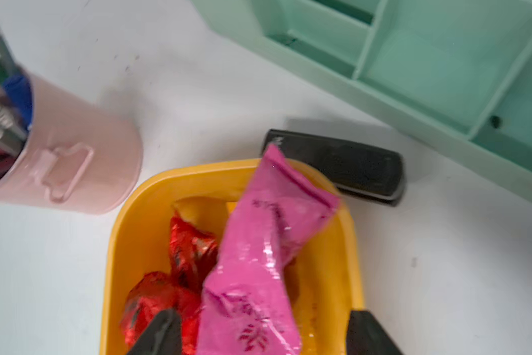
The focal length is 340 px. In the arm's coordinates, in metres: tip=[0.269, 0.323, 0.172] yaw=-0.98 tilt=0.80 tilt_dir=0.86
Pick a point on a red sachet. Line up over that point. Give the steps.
Red sachet: pixel (191, 243)
Going straight down, the gripper lands at: (312, 283)
Error right in the image: about -0.080 m
Error up in the image: about 0.024 m
Image right, in the arm's axes = (cos(yaw), sin(yaw)) = (cos(-0.98), sin(-0.98)) = (0.557, -0.830)
Image up, in the arm's axes = (-sin(yaw), cos(yaw)) = (0.830, 0.557)
Move = error right * image right + error up * image up = -0.080 * (0.557, -0.830) + 0.024 * (0.830, 0.557) = (-0.025, 0.080) m
Goal = tip + move = (0.269, 0.323) + (-0.025, 0.080) = (0.244, 0.403) m
Distance to move = sqrt((-0.025)^2 + 0.080^2) = 0.084 m
Lined up before the move (within 0.02 m)? 0.084 >= 0.02, so no
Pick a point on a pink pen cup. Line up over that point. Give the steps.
Pink pen cup: pixel (74, 170)
Going straight down, the gripper lands at: (312, 283)
Error right in the image: about -0.162 m
Error up in the image: about 0.071 m
Image right, in the arm's axes = (cos(yaw), sin(yaw)) = (cos(-0.98), sin(-0.98)) = (0.557, -0.830)
Image up, in the arm's axes = (-sin(yaw), cos(yaw)) = (0.830, 0.557)
Move = error right * image right + error up * image up = -0.162 * (0.557, -0.830) + 0.071 * (0.830, 0.557) = (-0.031, 0.174) m
Goal = tip + move = (0.269, 0.323) + (-0.031, 0.174) = (0.238, 0.497) m
Distance to move = sqrt((-0.031)^2 + 0.174^2) = 0.177 m
Lined up before the move (within 0.02 m)? 0.177 >= 0.02, so no
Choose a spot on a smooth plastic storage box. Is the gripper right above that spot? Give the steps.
Smooth plastic storage box: pixel (452, 29)
Going straight down, the gripper lands at: (312, 283)
Error right in the image: about 0.102 m
Error up in the image: about 0.151 m
Image right, in the arm's axes = (cos(yaw), sin(yaw)) = (cos(-0.98), sin(-0.98)) = (0.557, -0.830)
Image up, in the arm's axes = (-sin(yaw), cos(yaw)) = (0.830, 0.557)
Move = error right * image right + error up * image up = 0.102 * (0.557, -0.830) + 0.151 * (0.830, 0.557) = (0.182, -0.001) m
Goal = tip + move = (0.269, 0.323) + (0.182, -0.001) = (0.451, 0.322) m
Distance to move = sqrt(0.182^2 + (-0.001)^2) = 0.182 m
Lined up (within 0.02 m)? 0.182 >= 0.02, so no
